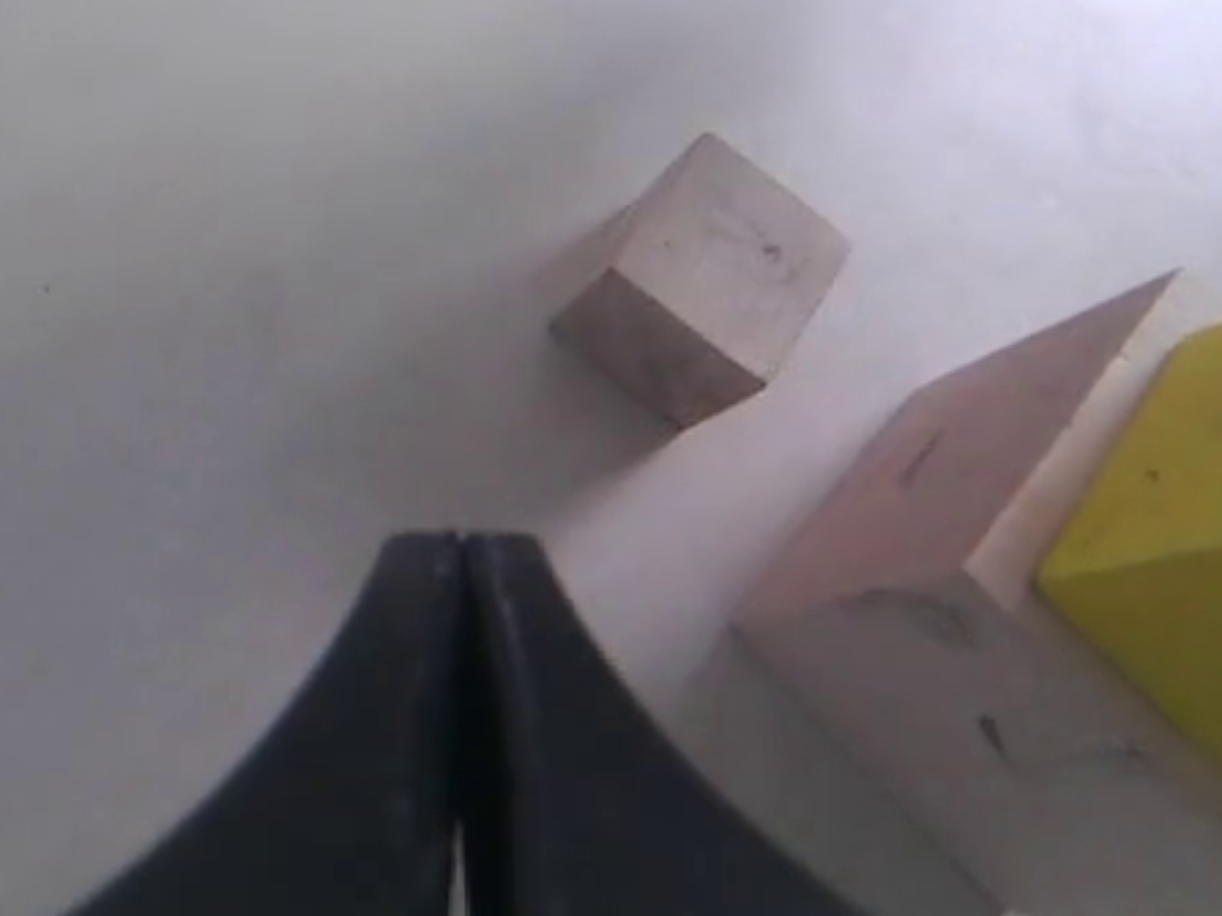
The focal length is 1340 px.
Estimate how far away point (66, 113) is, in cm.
27.9
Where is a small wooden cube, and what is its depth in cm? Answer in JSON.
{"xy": [701, 313], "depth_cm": 26.1}
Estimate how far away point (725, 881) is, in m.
0.068
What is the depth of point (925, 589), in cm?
22.0
